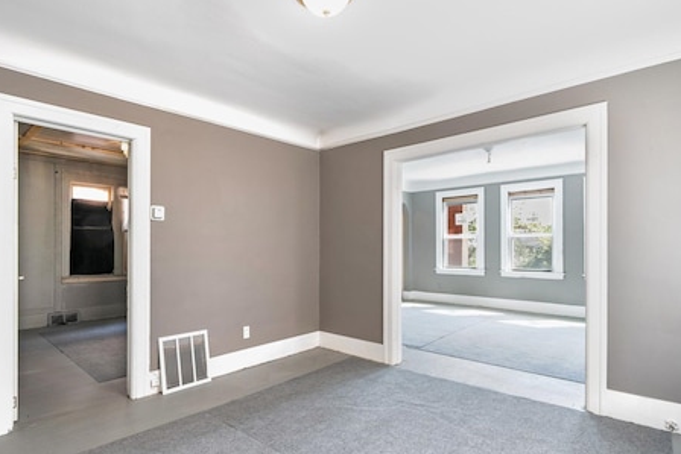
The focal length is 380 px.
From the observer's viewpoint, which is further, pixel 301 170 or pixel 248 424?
pixel 301 170

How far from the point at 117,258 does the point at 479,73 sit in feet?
19.2

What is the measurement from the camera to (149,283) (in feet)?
9.49

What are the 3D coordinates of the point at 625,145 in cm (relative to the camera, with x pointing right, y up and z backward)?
(191, 54, -289)

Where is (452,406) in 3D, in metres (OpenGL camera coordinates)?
(0.82, -1.36, -2.86)

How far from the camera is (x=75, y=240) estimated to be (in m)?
5.50

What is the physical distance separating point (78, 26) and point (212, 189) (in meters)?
1.54

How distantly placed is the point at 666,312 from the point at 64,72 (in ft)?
14.3

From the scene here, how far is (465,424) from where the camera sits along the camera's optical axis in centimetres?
257

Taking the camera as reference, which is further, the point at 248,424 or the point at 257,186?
the point at 257,186

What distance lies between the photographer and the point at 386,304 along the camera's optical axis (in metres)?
3.92

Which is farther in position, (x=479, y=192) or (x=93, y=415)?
(x=479, y=192)

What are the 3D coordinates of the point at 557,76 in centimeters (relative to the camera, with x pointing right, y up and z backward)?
(157, 110, -313)

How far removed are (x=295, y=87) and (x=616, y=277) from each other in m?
2.77

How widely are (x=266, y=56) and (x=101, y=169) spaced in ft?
15.6

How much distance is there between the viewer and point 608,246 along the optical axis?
2.90 m

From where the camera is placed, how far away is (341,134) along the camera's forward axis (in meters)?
4.37

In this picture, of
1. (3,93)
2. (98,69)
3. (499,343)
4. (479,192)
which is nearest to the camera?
(3,93)

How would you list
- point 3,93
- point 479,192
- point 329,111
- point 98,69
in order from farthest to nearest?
point 479,192, point 329,111, point 98,69, point 3,93

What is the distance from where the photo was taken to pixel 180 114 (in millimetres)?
3214

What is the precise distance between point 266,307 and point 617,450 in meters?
2.89

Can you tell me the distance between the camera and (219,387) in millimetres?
3038

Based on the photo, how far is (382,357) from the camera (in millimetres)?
3887
